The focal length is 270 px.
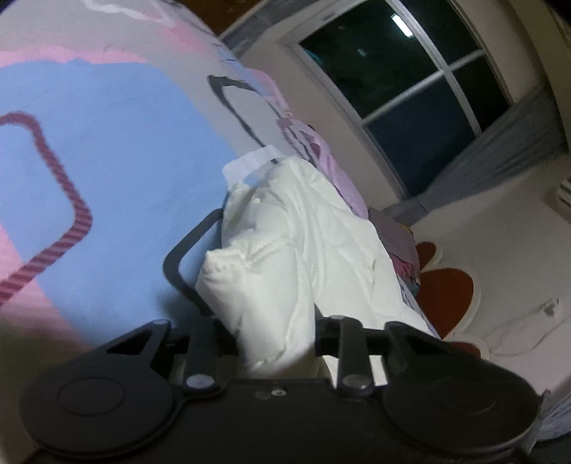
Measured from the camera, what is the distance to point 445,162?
6.163 ft

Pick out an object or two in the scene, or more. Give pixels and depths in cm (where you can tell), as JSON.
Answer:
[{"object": "dark window", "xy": [403, 68]}, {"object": "bed cover", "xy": [107, 161], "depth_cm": 14.4}]

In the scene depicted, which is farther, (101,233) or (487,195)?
(487,195)

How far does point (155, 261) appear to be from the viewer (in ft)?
0.48

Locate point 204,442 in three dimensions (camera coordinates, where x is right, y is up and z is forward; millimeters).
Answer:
(-15, -41, 41)

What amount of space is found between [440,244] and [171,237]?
2.36 meters

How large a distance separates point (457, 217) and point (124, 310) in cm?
255.9

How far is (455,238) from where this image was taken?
1968 mm

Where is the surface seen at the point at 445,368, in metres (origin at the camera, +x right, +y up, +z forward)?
(0.047, -0.036, 0.058)

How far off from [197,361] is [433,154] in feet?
7.68

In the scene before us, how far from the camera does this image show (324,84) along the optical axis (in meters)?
1.75

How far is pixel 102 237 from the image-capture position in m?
0.12

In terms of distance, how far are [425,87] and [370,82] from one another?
451 mm

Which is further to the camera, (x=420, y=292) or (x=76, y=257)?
(x=420, y=292)

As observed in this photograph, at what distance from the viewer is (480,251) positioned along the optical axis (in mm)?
1655

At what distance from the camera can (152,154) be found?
18.3cm

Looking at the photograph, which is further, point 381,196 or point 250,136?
point 381,196

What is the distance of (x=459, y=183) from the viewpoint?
6.005 feet
